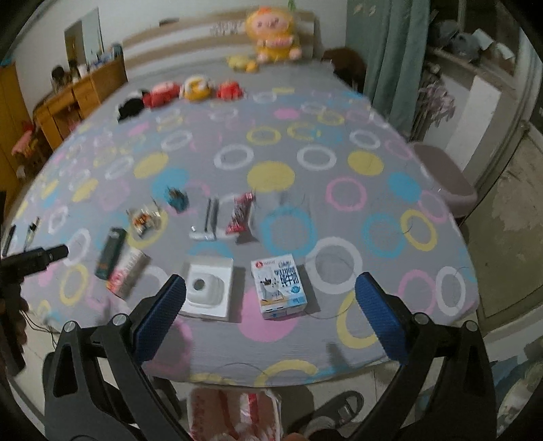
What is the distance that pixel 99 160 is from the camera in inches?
22.14

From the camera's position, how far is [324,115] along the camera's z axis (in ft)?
2.25

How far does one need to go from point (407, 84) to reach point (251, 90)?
0.77m

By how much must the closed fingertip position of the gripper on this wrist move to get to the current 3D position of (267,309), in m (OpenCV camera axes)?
(-0.006, 0.084, 0.129)

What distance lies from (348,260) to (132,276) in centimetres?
39.3

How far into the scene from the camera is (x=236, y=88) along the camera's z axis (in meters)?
0.79

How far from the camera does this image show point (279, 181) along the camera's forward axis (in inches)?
18.43

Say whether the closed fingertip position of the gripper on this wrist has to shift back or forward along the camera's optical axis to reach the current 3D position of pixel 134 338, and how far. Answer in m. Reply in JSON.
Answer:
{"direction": "back", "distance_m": 0.069}

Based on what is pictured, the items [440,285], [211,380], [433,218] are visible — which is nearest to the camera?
[211,380]

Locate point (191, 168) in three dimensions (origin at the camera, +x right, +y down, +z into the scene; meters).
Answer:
(-0.207, -0.128, 0.501)

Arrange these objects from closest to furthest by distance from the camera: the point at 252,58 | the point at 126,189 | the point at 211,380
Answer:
the point at 211,380
the point at 126,189
the point at 252,58

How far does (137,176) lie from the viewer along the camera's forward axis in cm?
49.1

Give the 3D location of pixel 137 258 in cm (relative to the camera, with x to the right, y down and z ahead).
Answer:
(-24.6, 7.4, 32.1)

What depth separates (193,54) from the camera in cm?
131.0

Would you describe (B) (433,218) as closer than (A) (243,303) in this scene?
No

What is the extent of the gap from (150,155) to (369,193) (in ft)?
2.05

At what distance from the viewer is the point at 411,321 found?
0.216 ft

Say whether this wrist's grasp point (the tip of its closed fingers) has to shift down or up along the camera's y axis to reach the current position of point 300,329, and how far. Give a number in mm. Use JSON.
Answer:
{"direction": "down", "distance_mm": 130}

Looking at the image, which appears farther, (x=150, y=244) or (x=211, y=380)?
(x=150, y=244)

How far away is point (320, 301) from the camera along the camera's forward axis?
30.5cm

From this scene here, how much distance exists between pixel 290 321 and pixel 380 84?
122.6 centimetres

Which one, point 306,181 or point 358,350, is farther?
point 306,181

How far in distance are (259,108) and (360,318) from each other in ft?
2.45

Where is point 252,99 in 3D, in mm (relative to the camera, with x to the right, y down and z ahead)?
(-82, -495, 776)

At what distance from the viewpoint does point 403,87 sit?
28.80 inches

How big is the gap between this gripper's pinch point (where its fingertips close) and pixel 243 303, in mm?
204

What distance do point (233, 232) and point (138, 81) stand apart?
1920 mm
